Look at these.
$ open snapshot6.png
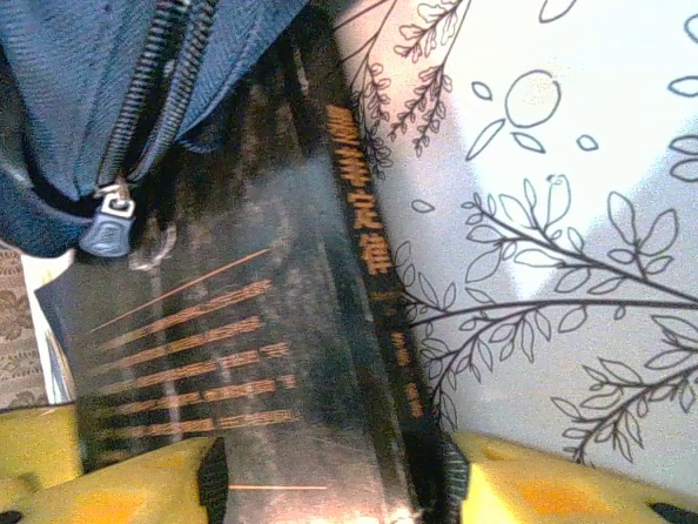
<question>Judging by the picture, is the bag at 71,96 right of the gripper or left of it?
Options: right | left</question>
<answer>left</answer>
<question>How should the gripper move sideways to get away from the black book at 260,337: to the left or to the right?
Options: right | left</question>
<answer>right</answer>
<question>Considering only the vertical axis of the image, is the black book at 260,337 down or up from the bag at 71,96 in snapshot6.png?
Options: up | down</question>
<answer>down</answer>
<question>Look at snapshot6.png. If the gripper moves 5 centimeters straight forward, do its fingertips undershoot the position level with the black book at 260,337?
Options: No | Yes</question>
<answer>No</answer>
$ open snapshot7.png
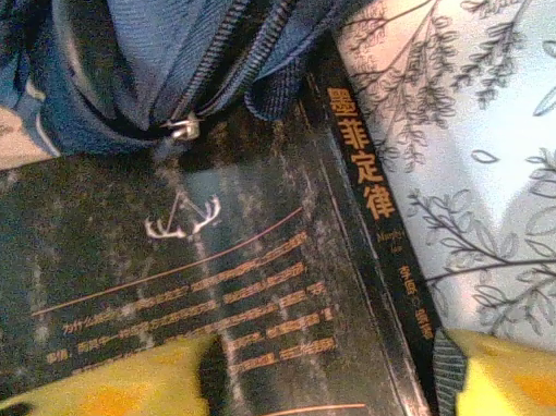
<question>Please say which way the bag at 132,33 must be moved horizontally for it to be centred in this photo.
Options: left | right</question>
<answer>right</answer>
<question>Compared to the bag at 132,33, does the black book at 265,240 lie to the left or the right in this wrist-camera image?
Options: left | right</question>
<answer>right</answer>
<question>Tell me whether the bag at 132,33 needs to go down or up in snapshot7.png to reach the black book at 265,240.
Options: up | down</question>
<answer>down</answer>
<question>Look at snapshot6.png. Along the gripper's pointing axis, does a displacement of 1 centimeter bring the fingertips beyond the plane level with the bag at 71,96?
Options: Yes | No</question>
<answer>No</answer>
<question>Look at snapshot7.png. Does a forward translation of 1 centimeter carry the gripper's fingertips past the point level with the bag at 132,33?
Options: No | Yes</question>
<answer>No</answer>
